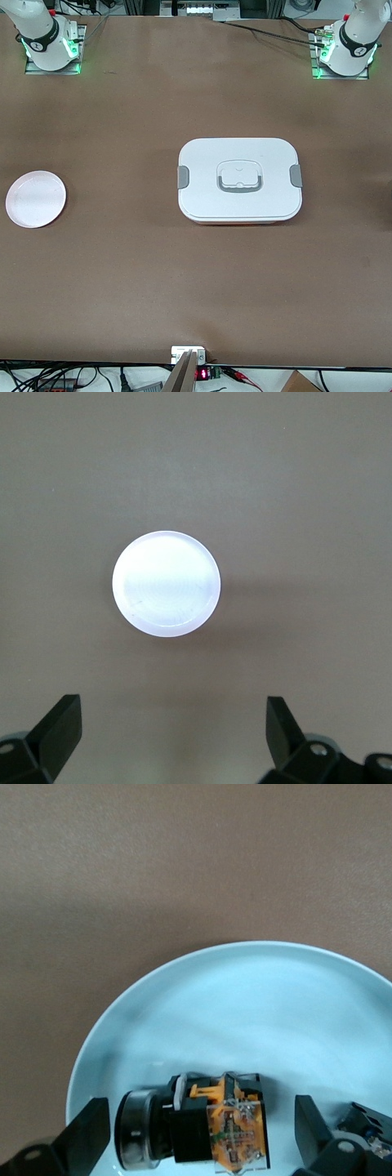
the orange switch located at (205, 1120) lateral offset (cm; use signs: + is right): 0.3
